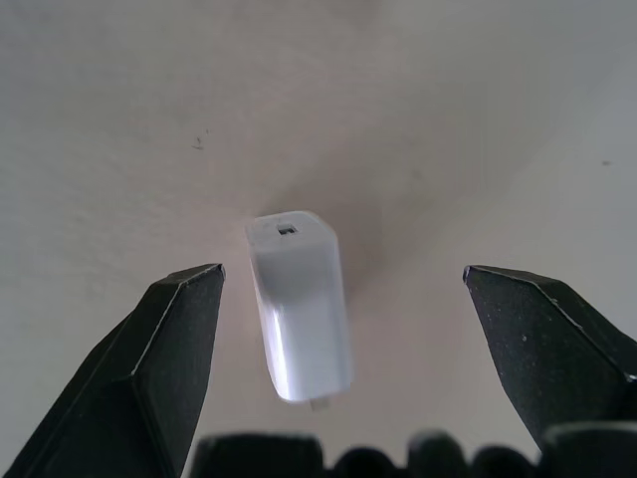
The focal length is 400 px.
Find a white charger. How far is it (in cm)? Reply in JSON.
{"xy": [298, 304], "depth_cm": 10.4}
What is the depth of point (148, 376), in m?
0.061
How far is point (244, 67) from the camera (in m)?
0.119
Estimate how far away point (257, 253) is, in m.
0.102
